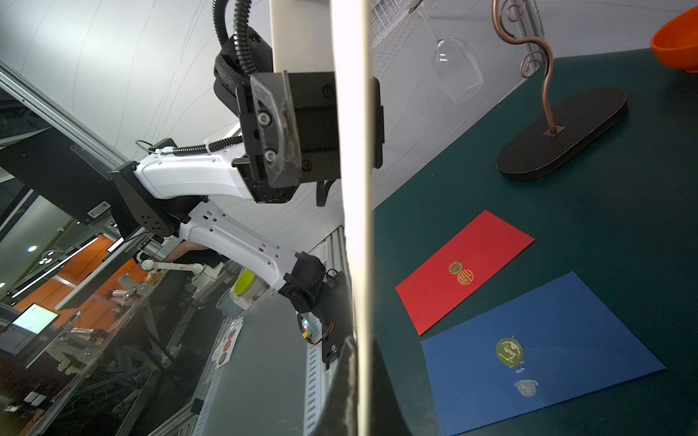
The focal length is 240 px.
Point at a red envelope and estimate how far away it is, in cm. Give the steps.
Pixel: (478, 251)
Opposite edges: (408, 312), (510, 224)
Apparent size = sqrt((510 - 408)^2 + (312 - 224)^2) = 135 px
Actual size ≈ 21.7 cm
Distance = focal length * actual size / apparent size = 240 * 21.7 / 135 = 38.6 cm
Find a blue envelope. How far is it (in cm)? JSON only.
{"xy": [549, 348], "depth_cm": 27.0}
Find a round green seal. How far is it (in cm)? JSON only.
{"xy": [510, 350], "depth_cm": 29.3}
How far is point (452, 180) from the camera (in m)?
0.585
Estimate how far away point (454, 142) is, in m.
0.693
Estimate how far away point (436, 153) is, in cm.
71.8
